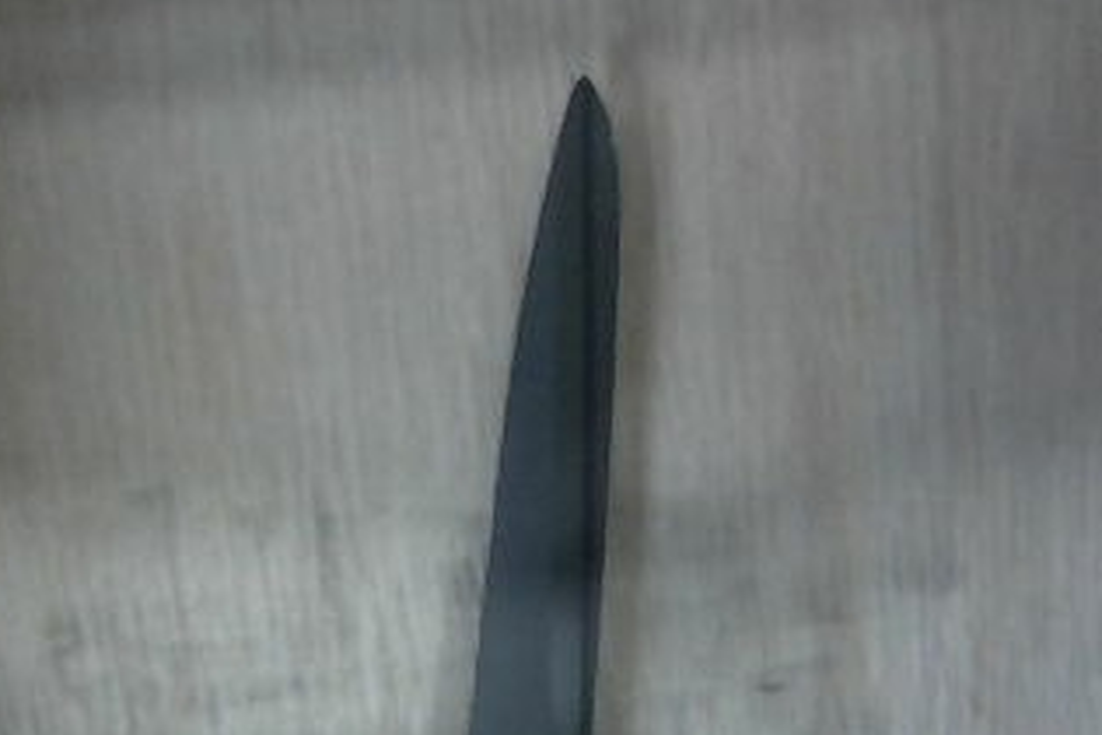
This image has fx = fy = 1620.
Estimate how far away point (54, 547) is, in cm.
18.7
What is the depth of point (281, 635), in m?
0.19
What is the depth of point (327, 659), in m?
0.19
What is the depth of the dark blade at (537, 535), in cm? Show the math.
Actual size ≈ 1.2 cm
Edges: (496, 533), (604, 540)
Apparent size = √((604 − 496)² + (540 − 533)²) = 108 px
Depth = focal length × actual size / apparent size = 1620 × 1.2 / 108 = 18.0 cm
